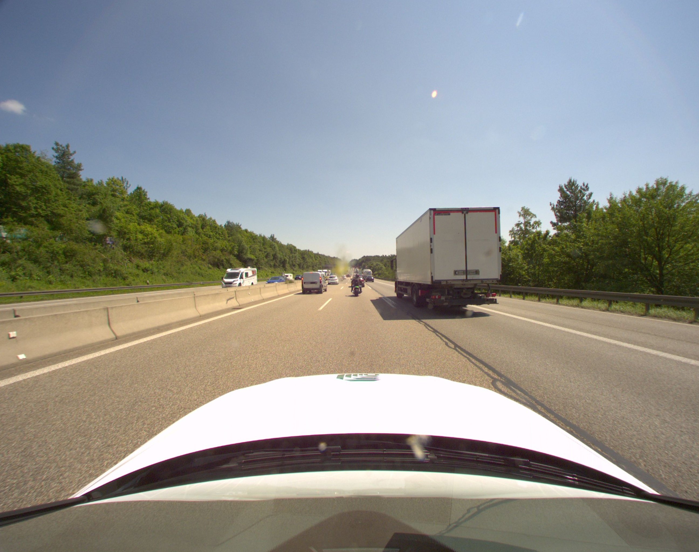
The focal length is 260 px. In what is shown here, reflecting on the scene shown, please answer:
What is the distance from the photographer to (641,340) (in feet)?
18.9

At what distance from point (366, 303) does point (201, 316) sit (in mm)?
7929

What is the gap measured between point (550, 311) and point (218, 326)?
12168mm

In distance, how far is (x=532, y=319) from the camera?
332 inches

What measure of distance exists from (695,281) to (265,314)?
21369mm

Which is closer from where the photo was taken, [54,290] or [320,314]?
[320,314]

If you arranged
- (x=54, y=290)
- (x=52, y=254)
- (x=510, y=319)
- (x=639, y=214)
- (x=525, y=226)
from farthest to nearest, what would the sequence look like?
(x=525, y=226)
(x=52, y=254)
(x=54, y=290)
(x=639, y=214)
(x=510, y=319)

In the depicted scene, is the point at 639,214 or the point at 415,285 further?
the point at 639,214

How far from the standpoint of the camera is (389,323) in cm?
821

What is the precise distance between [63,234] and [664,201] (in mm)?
55109

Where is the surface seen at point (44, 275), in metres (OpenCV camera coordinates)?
(-30.87, 0.10, 26.02)

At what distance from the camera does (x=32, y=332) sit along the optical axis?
4991 mm

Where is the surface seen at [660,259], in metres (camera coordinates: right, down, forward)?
(17.23, -0.81, 14.73)

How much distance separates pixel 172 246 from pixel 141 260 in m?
5.23

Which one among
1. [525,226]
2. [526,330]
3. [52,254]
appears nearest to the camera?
[526,330]

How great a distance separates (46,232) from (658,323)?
46955 millimetres

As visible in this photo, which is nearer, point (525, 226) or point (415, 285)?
point (415, 285)

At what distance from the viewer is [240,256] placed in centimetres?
7887

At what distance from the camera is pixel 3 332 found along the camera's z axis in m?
4.57

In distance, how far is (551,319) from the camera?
8.50 meters

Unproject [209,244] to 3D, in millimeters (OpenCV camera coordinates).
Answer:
(-36141, -7367, 65389)

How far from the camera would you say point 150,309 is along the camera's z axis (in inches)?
310

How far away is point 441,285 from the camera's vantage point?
437 inches
